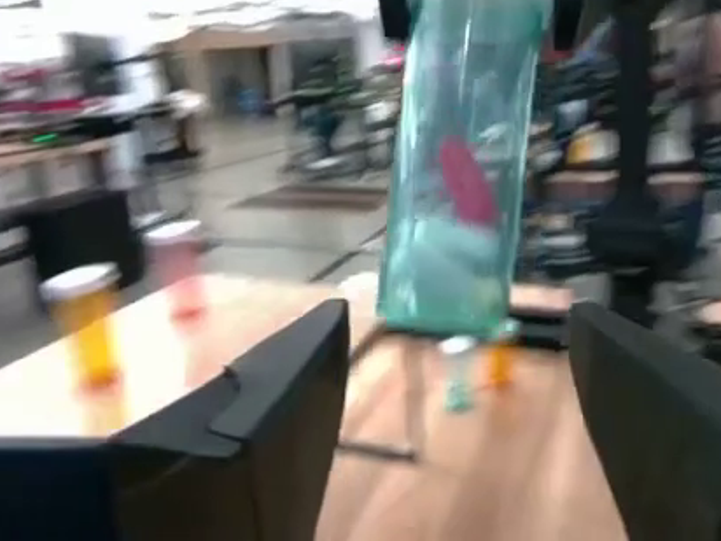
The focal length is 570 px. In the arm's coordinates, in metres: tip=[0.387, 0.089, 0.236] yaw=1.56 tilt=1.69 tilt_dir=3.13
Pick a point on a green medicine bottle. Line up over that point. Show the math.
Green medicine bottle: pixel (466, 174)
Where the gripper would land: (470, 329)
Error right in the image ≈ 0.000 m
Error up in the image ≈ 0.001 m
Image right, in the arm's axes = (cos(yaw), sin(yaw)) = (cos(1.56), sin(1.56)) = (0.011, 1.000)
Image up, in the arm's axes = (-sin(yaw), cos(yaw)) = (-1.000, 0.011)
Move = error right × image right + error up × image up = 0.000 × (0.011, 1.000) + 0.001 × (-1.000, 0.011) = (-0.001, 0.000) m
Goal = tip + move = (0.387, 0.089) + (-0.001, 0.000) = (0.386, 0.089) m
Length of the move = √((-0.001)² + 0.000²) = 0.001 m
Lined up to begin with (within 0.02 m)? 0.001 < 0.02, so yes
